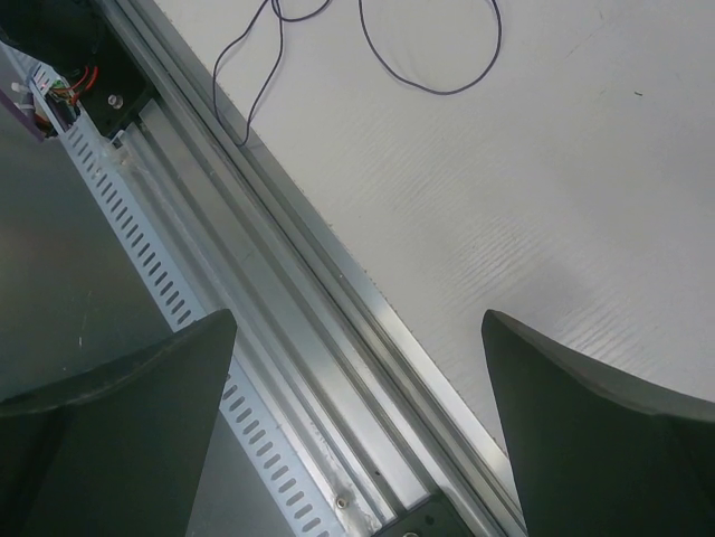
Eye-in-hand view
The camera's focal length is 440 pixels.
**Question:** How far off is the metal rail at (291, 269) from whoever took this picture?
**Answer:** Estimated at 340 mm.

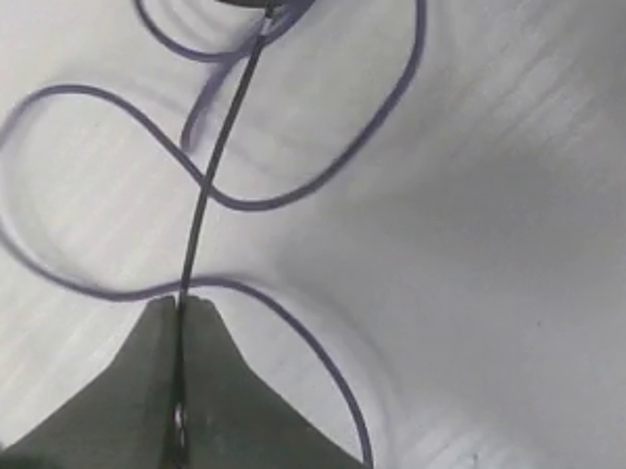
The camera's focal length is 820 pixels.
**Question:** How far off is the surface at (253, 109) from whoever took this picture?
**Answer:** Estimated at 175 mm.

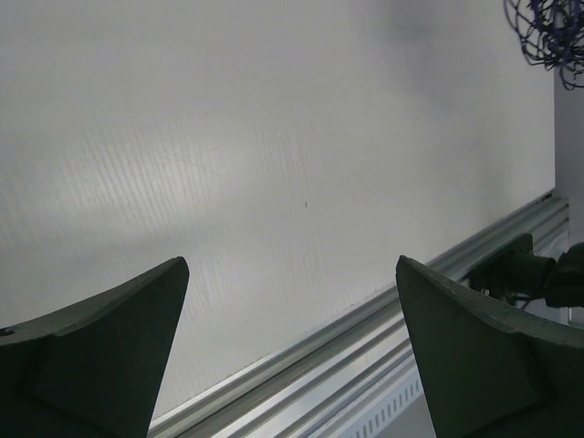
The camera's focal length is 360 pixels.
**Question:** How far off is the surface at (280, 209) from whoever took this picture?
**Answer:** Estimated at 309 mm.

